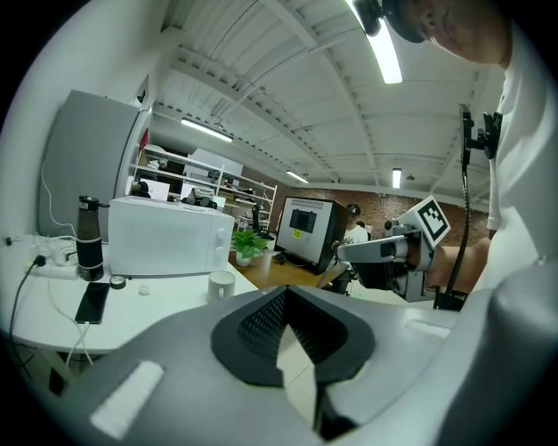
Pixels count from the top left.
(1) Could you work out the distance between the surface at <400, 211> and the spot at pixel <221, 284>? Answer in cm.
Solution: 504 centimeters
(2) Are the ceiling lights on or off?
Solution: On
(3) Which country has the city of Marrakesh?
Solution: Marrakesh is in Morocco.
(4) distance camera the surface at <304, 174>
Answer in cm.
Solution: 497 centimeters
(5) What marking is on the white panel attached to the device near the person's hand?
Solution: It has a black and white square pattern, like a printed marker tag.
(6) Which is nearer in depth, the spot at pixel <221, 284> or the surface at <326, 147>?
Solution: the spot at pixel <221, 284>
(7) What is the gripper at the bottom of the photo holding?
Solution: Nothing that can be seen
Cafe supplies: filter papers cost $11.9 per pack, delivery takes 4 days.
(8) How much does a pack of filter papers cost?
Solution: $11.9 per pack
